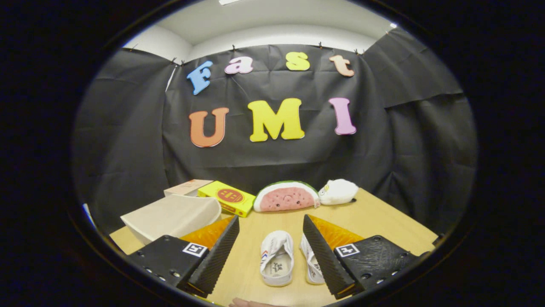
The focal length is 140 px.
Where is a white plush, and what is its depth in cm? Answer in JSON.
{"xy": [338, 192], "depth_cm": 54.0}
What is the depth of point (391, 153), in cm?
78.4
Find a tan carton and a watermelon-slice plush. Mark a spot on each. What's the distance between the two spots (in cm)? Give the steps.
Tan carton: at (187, 186), depth ≈ 59.8 cm
Watermelon-slice plush: at (286, 197), depth ≈ 54.8 cm
Offset across the image ≈ 51.1 cm
Depth offset = 59.8 − 54.8 = 5.0 cm
Total distance = √(offset across the image² + depth offset²) = √(51.1² + 5.0²) = 51.3 cm
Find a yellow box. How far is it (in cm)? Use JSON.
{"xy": [228, 197], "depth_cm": 58.1}
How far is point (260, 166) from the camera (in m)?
0.874
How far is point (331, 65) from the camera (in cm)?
81.3
